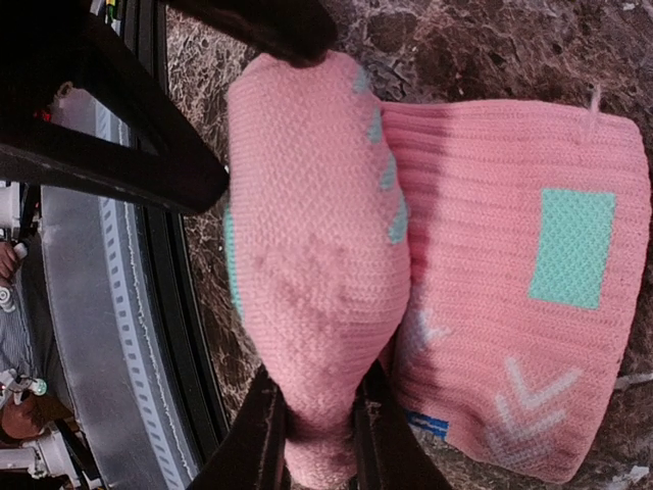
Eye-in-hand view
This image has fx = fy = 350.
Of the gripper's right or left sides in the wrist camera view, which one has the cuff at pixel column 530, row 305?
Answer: right
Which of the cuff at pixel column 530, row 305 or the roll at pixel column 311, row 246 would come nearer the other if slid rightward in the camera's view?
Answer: the roll
